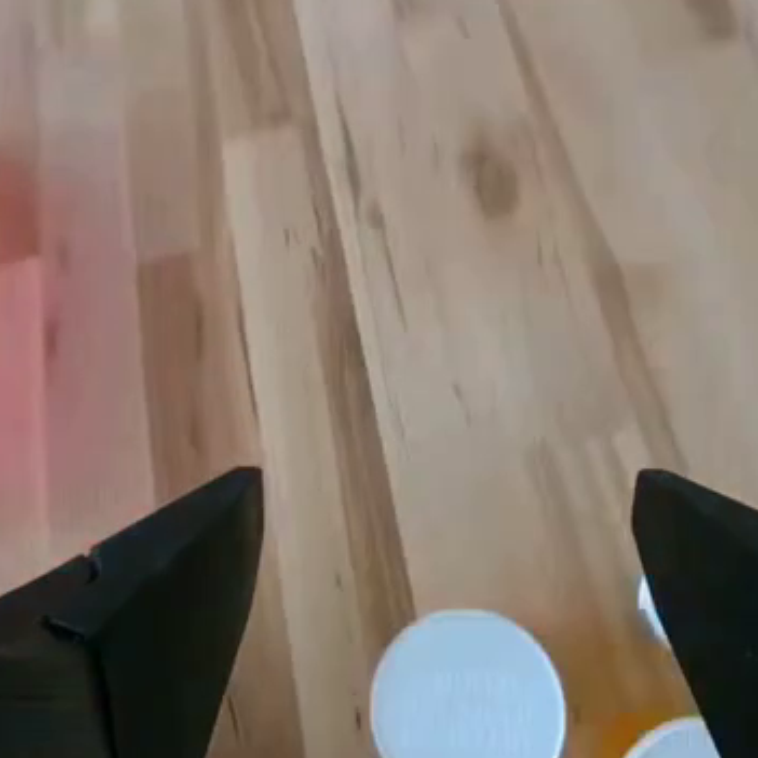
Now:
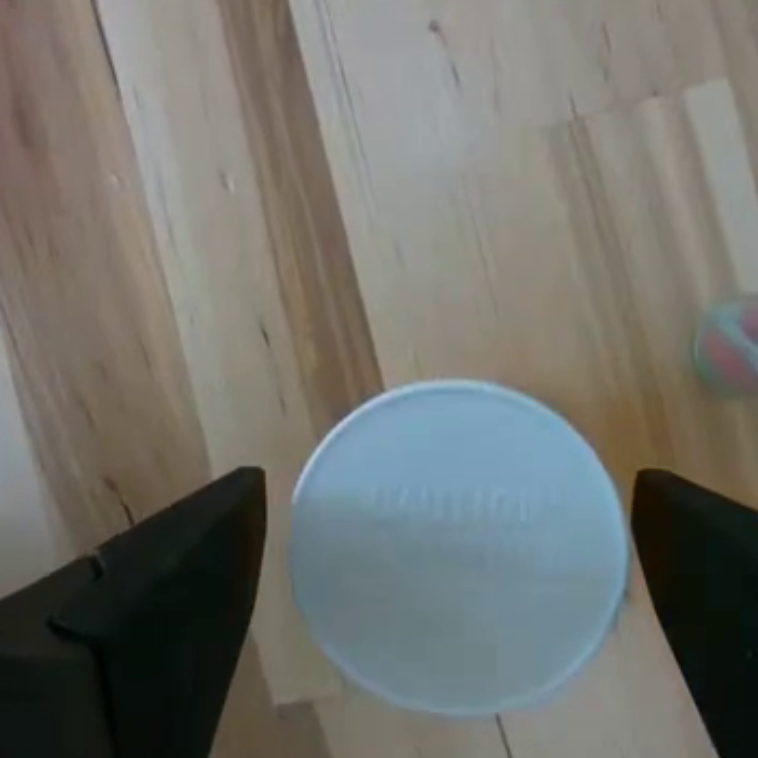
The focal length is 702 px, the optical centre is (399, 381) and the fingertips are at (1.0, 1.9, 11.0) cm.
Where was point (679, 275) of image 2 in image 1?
[614, 550]
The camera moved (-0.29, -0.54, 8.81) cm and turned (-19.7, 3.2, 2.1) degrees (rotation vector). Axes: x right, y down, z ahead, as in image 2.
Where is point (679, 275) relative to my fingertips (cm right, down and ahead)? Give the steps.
In image 1: (614, 550)
Lens distortion: small
With the camera's turn undone = (614, 550) rotated by (19.7, -3.2, -2.1) degrees = (569, 298)
Parallax in x = 569 - 679 = -110 px
Pixels from centre = 569 - 399 = 170 px
Depth = (focal length × move right - pixels from centre × move ahead) / parallax = (702 × (-0.29) - 170 × 8.81) / (-110) = (-203.58 - 1497.7) / (-110) = -1701.28 / (-110) = 15.5 cm
Right of the camera = (x - centre x) × depth / focal length = (679 - 399) × 15.5 / 702 = 6.2 cm
Down from the camera = (y - centre y) × depth / focal length = (275 - 381) × 15.5 / 702 = -2.3 cm
From the fingertips = (right, down, depth) - fingertips = (6.2, -2.3, 15.5) - (1.0, 1.9, 11.0) = (5.2, -4.2, 4.5) cm
Between the fingers? no
